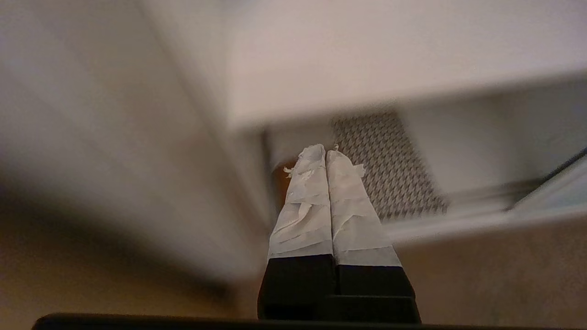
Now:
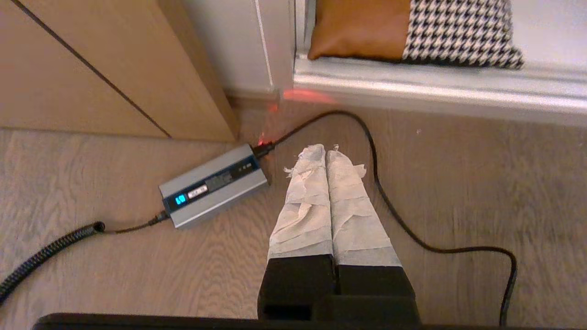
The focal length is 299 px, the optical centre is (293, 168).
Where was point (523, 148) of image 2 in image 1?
[480, 258]
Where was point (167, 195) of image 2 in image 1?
out of view
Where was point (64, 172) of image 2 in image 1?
out of view
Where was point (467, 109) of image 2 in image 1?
[423, 238]
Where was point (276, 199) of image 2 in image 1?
out of view
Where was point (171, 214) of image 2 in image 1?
out of view
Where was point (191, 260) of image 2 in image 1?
out of view
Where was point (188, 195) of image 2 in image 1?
out of view
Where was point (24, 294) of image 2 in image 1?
out of view
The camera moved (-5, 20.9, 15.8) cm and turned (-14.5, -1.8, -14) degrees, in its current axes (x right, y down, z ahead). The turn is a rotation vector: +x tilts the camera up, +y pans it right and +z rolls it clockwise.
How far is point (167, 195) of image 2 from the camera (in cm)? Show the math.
In image 1: out of view, so can't triangulate
Depth by eye ≈ 62.7 cm
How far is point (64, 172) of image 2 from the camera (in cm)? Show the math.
In image 1: out of view, so can't triangulate
Depth by eye ≈ 70.4 cm
